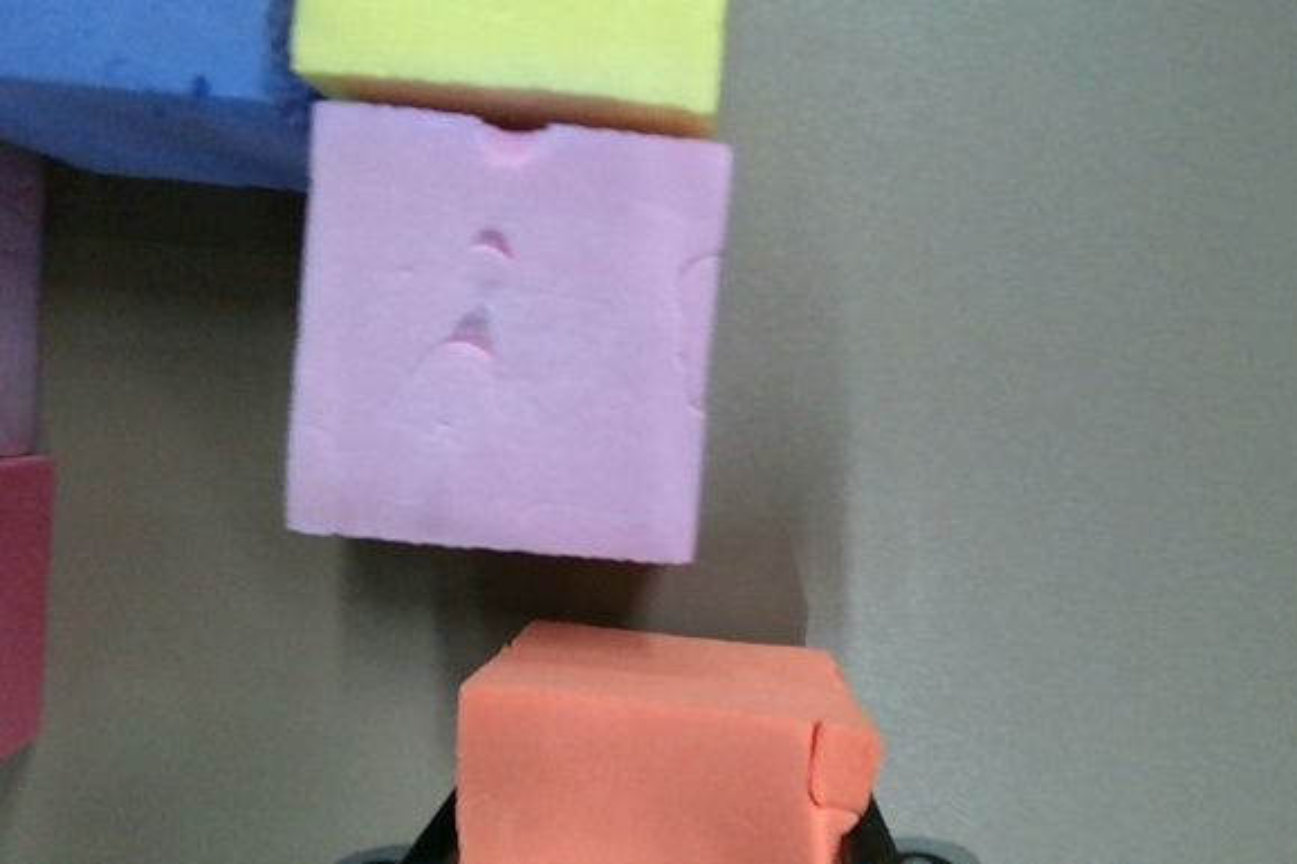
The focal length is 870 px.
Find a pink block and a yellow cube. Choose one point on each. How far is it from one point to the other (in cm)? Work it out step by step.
Pink block: at (510, 288), depth ≈ 12.5 cm
Yellow cube: at (521, 28), depth ≈ 12.0 cm
Gap across the image ≈ 3.6 cm
Depth gap = 12.5 − 12.0 = 0.5 cm
Straight-line distance = √(gap across the image² + depth gap²) = √(3.6² + 0.5²) = 3.6 cm
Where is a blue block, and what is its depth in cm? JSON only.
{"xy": [142, 34], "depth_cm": 11.9}
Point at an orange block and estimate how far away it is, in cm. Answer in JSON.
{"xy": [665, 791], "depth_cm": 12.1}
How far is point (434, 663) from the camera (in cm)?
18.7
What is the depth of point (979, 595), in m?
0.194
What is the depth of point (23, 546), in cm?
17.2
